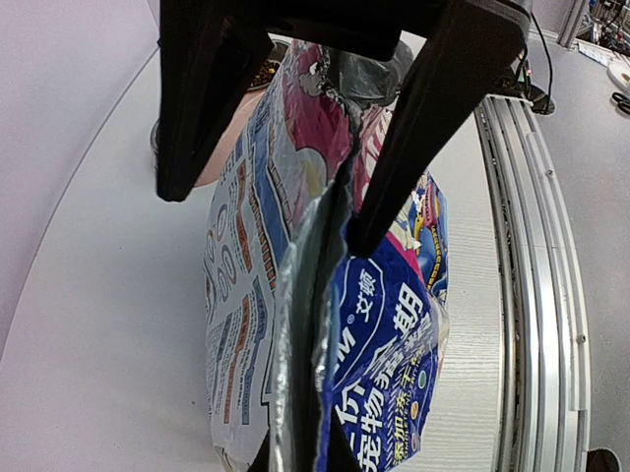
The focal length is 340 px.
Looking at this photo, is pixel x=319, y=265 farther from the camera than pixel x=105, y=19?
nope

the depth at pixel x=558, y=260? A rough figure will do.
approximately 14in

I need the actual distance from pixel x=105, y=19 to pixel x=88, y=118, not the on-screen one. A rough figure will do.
approximately 9in

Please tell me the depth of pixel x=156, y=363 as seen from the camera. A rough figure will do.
approximately 14in

